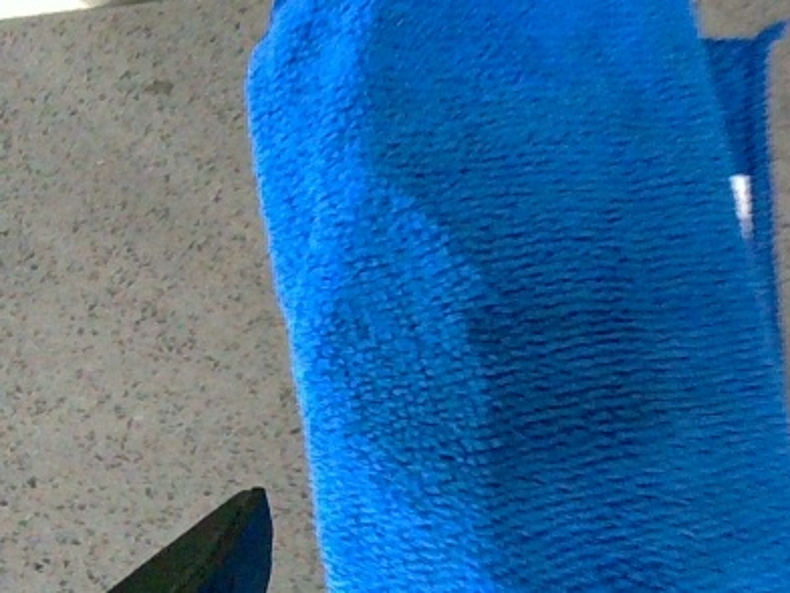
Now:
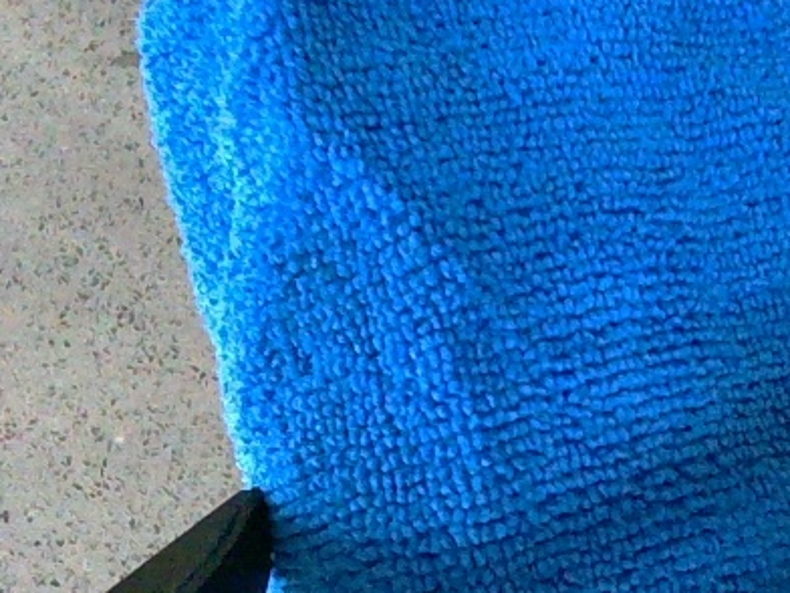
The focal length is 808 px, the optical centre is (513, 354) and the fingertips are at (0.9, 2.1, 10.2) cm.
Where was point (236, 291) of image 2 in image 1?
[314, 279]
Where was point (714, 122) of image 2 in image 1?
[646, 180]
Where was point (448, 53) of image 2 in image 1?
[468, 125]
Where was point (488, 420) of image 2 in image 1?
[490, 371]
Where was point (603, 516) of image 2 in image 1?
[561, 439]
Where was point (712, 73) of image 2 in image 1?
[646, 147]
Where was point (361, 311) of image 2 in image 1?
[406, 297]
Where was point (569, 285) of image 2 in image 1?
[545, 286]
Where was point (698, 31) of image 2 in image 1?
[637, 117]
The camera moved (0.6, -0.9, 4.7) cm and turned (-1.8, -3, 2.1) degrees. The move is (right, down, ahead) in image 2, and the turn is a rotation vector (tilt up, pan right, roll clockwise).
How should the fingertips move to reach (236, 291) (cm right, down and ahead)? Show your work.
Same point in image 1: (314, 279)
Lens distortion: small
With the camera's turn undone = (314, 279) rotated by (1.8, 3, -2.1) degrees = (355, 261)
Parallax in x = 355 − 236 = 119 px
Pixels from centre = 355 − 513 = -158 px
Depth = (focal length × move right − pixels from centre × move ahead) ÷ parallax = (808 × 0.6 − (-158) × 4.7) ÷ 119 = (484.8 − (-742.6)) ÷ 119 = 1227.4 ÷ 119 = 10.3 cm
Right of the camera = (x − centre x) × depth ÷ focal length = (236 − 513) × 10.3 ÷ 808 = -3.5 cm
Down from the camera = (y − centre y) × depth ÷ focal length = (291 − 354) × 10.3 ÷ 808 = -0.8 cm
From the fingertips = (right, down, depth) − fingertips = (-3.5, -0.8, 10.3) − (0.9, 2.1, 10.2) = (-4.4, -2.9, 0.1) cm
Between the fingers? no
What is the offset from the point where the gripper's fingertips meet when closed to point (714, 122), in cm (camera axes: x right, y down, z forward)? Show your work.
Same point in image 1: (646, 180)
Lens distortion: small
With the camera's turn undone = (646, 180) rotated by (1.8, 3, -2.1) degrees = (684, 146)
Parallax in x = 684 − 714 = -30 px
Pixels from centre = 684 − 513 = 171 px
Depth = (focal length × move right − pixels from centre × move ahead) ÷ parallax = (808 × 0.6 − 171 × 4.7) ÷ (-30) = (484.8 − 803.7) ÷ (-30) = -318.9 ÷ (-30) = 10.6 cm
Right of the camera = (x − centre x) × depth ÷ focal length = (714 − 513) × 10.6 ÷ 808 = 2.6 cm
Down from the camera = (y − centre y) × depth ÷ focal length = (122 − 354) × 10.6 ÷ 808 = -3.0 cm
From the fingertips = (right, down, depth) − fingertips = (2.6, -3.0, 10.6) − (0.9, 2.1, 10.2) = (1.7, -5.1, 0.4) cm
Between the fingers? no
